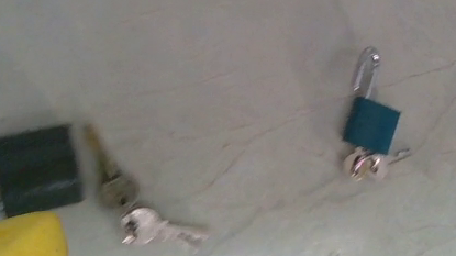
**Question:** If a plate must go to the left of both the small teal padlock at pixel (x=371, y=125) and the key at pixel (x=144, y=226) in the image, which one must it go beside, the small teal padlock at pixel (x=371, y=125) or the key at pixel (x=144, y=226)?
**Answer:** The key.

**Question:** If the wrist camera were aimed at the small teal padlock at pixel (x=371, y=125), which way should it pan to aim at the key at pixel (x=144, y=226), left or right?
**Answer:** Left.

